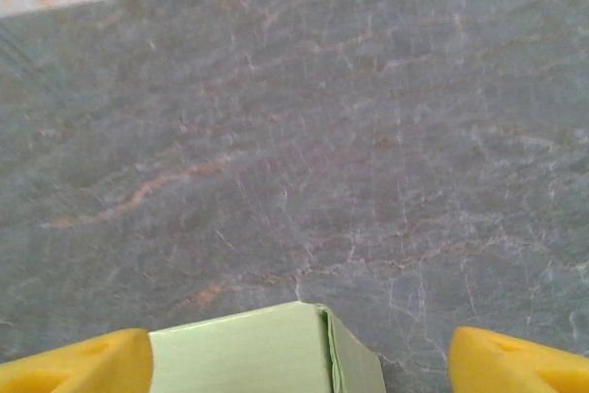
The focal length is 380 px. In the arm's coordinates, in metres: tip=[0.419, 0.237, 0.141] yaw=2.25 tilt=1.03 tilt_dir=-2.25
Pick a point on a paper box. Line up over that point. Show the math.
Paper box: pixel (246, 376)
Spot straight below the gripper: (318, 355)
Error right in the image ≈ -0.021 m
Error up in the image ≈ -0.005 m
Image right, in the arm's axes = (cos(yaw), sin(yaw)) = (cos(2.25), sin(2.25)) = (-0.628, 0.778)
Image up, in the arm's axes = (-sin(yaw), cos(yaw)) = (-0.778, -0.628)
Move = error right × image right + error up × image up = -0.021 × (-0.628, 0.778) + (-0.005) × (-0.778, -0.628) = (0.017, -0.013) m
Target = tip + move = (0.419, 0.237) + (0.017, -0.013) = (0.436, 0.224) m
Distance to move = √(0.017² + (-0.013)²) = 0.021 m
Lined up already (within 0.02 m)? 0.021 ≥ 0.02, so no
